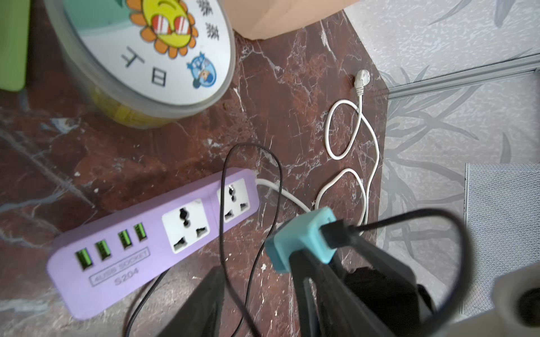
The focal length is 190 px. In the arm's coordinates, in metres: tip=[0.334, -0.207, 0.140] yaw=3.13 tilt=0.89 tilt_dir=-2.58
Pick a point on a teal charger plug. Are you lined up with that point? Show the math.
Teal charger plug: pixel (299, 235)
Going straight down, the gripper lands at: (187, 228)
Offset right in the picture ~ 0.032 m
Offset up in the picture ~ 0.008 m (as if seen from straight overhead; perspective puts the point's pixel below the landing spot)
Picture right, in the arm's axes = (cos(yaw), sin(yaw)) = (cos(3.13), sin(3.13)) = (-1.000, 0.012)
Picture up, in the arm's axes = (-sin(yaw), cos(yaw)) = (-0.012, -1.000)
Move = offset right * picture right + offset up * picture up = 0.032 * (-1.000, 0.012) + 0.008 * (-0.012, -1.000) = (-0.032, -0.008) m
Target = tip + move = (0.334, -0.207) + (-0.032, -0.008) = (0.302, -0.215) m
Length of the move = sqrt((-0.032)**2 + (-0.008)**2) = 0.033 m
Lined up (within 0.02 m)? 0.033 >= 0.02, so no
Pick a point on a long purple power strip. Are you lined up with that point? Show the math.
Long purple power strip: pixel (150, 234)
Going straight down, the gripper lands at: (187, 228)
Offset right in the picture ~ -0.028 m
Offset up in the picture ~ 0.002 m
Picture right, in the arm's axes = (cos(yaw), sin(yaw)) = (cos(3.13), sin(3.13)) = (-1.000, 0.012)
Picture up, in the arm's axes = (-sin(yaw), cos(yaw)) = (-0.012, -1.000)
Move = offset right * picture right + offset up * picture up = -0.028 * (-1.000, 0.012) + 0.002 * (-0.012, -1.000) = (0.028, -0.002) m
Target = tip + move = (0.334, -0.207) + (0.028, -0.002) = (0.362, -0.209) m
Length of the move = sqrt(0.028**2 + (-0.002)**2) = 0.028 m
Lined up (within 0.02 m)? 0.028 >= 0.02, so no
